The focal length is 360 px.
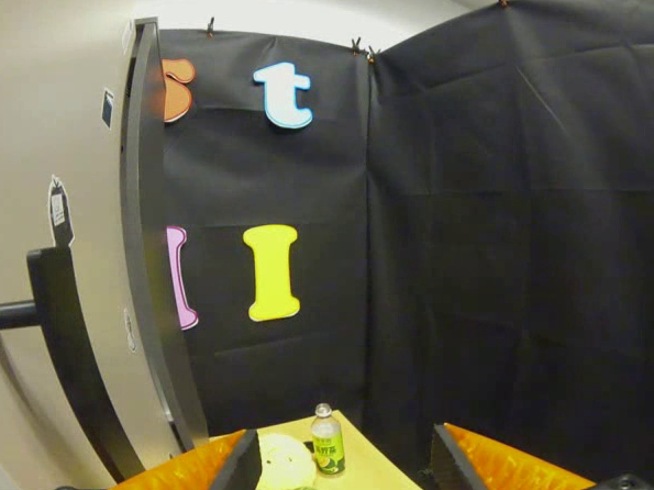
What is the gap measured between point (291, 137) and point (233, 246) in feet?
1.381

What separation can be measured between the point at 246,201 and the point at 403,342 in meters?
0.722

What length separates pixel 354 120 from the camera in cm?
117.4

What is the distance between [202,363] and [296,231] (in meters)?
0.524

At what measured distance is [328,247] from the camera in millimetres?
1131

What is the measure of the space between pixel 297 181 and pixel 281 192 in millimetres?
65

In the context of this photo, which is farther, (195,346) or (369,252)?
(369,252)

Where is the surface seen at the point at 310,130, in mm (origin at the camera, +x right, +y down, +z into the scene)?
(-55, -422, 1100)

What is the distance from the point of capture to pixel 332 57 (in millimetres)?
1130

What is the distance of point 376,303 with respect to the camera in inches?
46.00

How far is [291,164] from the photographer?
3.518ft

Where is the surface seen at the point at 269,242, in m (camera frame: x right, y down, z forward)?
(-0.166, -0.011, 1.040)

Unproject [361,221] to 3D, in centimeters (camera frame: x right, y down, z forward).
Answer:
(11.2, -9.1, 118.7)

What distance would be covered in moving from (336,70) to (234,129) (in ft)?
1.513

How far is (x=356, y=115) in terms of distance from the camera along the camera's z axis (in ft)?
3.865

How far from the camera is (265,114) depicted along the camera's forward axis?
1027mm

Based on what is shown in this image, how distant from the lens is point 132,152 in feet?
1.291

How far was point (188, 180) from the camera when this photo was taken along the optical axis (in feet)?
3.043

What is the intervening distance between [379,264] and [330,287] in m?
0.185
